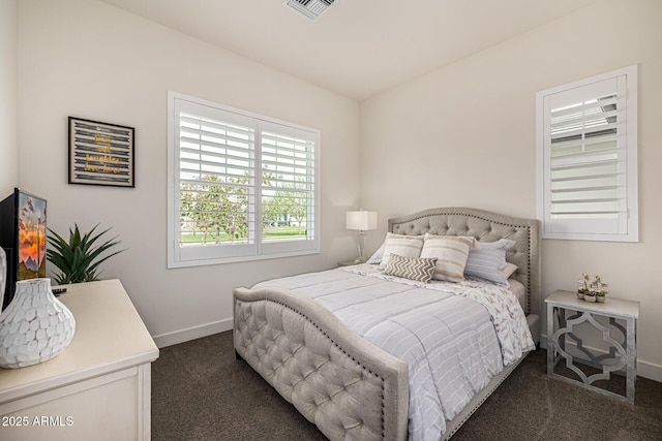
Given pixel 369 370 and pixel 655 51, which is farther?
pixel 655 51

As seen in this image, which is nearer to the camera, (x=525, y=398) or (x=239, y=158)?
(x=525, y=398)

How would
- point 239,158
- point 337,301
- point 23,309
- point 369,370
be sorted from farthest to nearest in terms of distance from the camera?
1. point 239,158
2. point 337,301
3. point 369,370
4. point 23,309

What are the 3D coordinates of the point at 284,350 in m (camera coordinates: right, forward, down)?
(-0.28, 1.80, 0.79)

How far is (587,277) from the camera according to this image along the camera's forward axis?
228 centimetres

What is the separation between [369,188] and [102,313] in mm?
3455

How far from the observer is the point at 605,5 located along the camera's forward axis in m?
2.37

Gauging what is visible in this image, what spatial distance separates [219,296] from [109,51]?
2388 millimetres

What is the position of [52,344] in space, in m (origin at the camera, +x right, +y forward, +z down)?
(-0.81, 0.86, 0.36)

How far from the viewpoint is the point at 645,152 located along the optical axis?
2.20 m

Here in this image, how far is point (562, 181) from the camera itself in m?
2.59

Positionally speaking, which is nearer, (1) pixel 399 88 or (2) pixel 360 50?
(2) pixel 360 50

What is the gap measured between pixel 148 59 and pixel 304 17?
1437 millimetres

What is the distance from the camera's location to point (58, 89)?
7.39ft

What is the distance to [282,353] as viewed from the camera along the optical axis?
182 cm

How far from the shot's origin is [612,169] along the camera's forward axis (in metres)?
2.34

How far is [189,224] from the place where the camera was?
2.87m

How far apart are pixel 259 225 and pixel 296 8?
208 centimetres

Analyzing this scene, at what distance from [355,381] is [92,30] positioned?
126 inches

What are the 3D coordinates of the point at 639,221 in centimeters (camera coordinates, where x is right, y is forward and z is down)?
(231, 222, 1)

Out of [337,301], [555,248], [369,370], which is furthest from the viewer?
[555,248]

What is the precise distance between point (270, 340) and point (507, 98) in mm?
3073

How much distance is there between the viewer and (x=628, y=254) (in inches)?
90.1
